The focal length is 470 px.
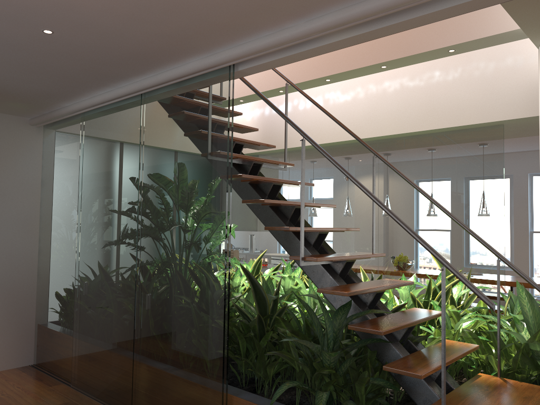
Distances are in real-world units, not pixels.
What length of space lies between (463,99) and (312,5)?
253cm

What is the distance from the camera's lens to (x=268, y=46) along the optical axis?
7.92ft

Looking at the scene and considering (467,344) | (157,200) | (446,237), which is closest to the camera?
(467,344)

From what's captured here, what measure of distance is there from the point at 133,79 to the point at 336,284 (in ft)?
6.38

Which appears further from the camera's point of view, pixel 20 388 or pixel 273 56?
pixel 20 388

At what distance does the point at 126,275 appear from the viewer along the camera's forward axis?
3.36 metres

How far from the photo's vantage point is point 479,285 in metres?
4.10

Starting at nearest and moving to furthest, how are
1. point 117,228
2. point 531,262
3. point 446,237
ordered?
point 117,228, point 446,237, point 531,262

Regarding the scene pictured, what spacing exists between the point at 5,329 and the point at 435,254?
156 inches

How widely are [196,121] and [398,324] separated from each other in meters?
1.68

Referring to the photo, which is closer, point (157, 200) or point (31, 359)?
point (157, 200)

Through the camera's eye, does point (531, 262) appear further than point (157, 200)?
Yes

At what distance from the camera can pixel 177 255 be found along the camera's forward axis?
9.76 ft

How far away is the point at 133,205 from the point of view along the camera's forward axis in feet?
11.0

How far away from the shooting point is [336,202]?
202 inches

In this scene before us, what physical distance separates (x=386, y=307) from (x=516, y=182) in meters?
6.51

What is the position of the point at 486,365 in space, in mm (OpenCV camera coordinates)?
(1339, 1010, 2893)

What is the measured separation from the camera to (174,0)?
2.07 m

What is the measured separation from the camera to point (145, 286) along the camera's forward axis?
126 inches

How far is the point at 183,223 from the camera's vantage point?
2.95m

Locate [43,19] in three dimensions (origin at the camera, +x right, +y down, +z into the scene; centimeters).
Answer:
(-111, -90, 229)

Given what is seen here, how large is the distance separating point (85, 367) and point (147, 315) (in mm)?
992

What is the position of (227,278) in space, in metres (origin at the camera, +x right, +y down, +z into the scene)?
(-0.25, 0.44, 2.71)
